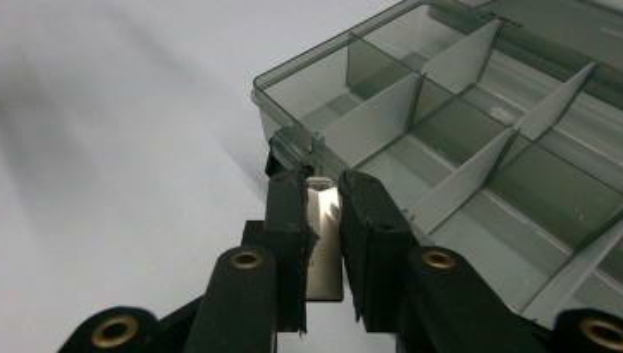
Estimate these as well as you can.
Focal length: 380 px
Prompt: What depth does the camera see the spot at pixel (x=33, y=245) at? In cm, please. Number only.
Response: 17

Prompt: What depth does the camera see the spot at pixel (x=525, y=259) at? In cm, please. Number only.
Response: 16

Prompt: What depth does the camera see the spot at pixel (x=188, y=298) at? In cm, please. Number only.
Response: 16

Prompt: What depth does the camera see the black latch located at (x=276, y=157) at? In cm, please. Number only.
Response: 18

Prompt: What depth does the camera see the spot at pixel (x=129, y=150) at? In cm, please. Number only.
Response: 21

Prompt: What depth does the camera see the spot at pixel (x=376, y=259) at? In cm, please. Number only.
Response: 7

